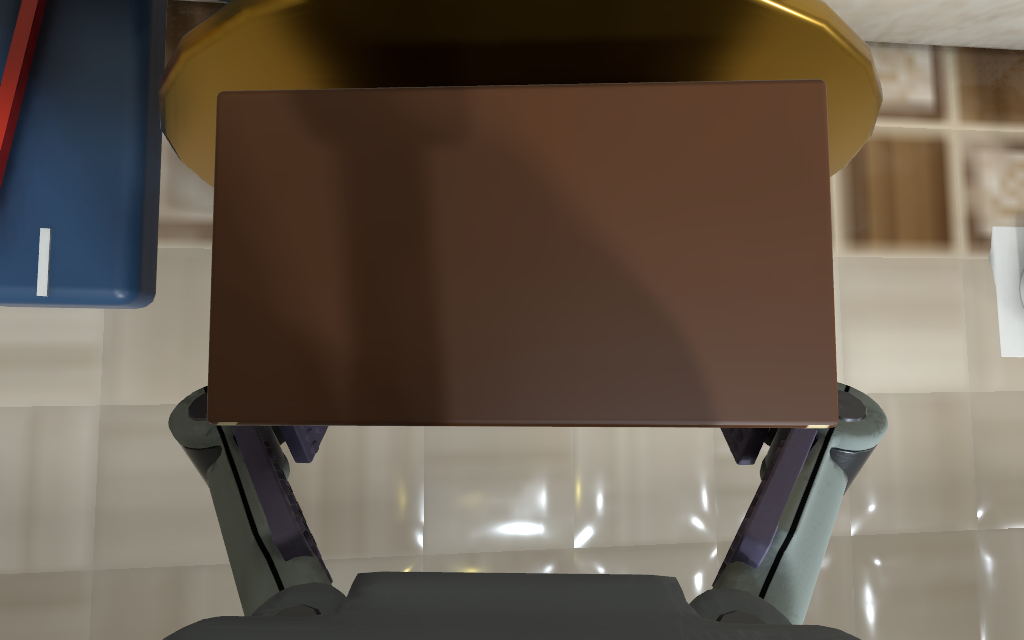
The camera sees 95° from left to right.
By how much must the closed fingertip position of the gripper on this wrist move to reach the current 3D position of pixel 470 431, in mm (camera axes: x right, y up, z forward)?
(-25, -67, 111)

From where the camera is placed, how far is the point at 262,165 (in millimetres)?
70

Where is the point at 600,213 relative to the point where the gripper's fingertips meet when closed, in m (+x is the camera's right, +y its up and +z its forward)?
(0.010, 0.008, -0.072)

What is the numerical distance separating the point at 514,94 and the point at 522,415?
1.83 inches

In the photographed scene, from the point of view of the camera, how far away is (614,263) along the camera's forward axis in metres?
0.067

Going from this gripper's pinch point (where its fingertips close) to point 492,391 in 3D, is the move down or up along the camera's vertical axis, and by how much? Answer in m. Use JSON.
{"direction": "down", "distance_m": 0.018}

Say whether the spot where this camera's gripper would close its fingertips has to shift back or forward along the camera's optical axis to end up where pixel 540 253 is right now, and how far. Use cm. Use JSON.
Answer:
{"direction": "back", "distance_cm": 7.2}

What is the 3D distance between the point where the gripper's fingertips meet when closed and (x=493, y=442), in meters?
0.134

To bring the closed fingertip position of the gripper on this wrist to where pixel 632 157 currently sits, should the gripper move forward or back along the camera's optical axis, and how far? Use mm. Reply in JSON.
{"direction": "back", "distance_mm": 72}

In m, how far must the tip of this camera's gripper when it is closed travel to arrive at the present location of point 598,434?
0.144

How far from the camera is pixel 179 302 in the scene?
0.792 feet

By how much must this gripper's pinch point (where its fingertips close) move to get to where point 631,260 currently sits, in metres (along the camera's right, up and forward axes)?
(0.014, 0.001, -0.073)

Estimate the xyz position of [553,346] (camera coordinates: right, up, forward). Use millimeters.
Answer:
(6, -4, 67)

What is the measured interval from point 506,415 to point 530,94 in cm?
4.6

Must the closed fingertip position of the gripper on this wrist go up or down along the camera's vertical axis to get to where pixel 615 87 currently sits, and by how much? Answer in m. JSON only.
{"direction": "up", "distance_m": 0.026}

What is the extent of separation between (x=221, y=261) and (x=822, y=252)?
0.282 feet

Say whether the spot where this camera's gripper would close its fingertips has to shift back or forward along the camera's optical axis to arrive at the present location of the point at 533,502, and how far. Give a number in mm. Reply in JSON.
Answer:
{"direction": "forward", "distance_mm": 112}

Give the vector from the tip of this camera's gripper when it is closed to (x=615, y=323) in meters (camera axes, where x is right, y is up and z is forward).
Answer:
(0.012, -0.008, -0.073)

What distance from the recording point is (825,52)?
0.080m

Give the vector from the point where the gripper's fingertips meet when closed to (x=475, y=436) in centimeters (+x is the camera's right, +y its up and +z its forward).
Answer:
(-2.2, -6.9, 11.1)
